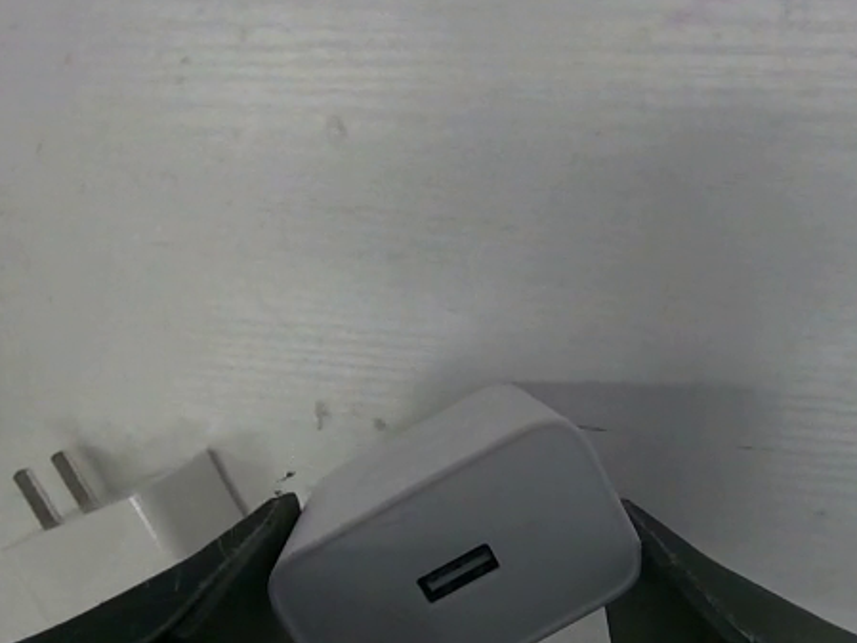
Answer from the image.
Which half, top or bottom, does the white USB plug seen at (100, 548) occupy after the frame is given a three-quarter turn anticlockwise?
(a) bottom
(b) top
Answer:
b
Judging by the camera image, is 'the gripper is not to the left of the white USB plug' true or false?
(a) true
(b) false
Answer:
a
